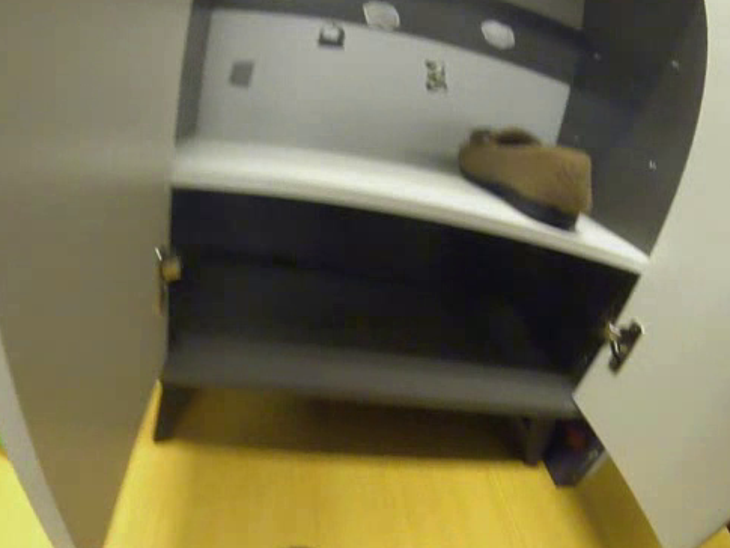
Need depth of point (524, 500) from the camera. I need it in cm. 49.6 centimeters.
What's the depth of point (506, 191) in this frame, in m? 0.461 meters.
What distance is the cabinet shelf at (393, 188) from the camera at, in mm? 421 millimeters.
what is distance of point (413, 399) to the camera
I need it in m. 0.457 meters.
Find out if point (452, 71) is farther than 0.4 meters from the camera Yes.
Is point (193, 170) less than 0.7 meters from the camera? Yes.
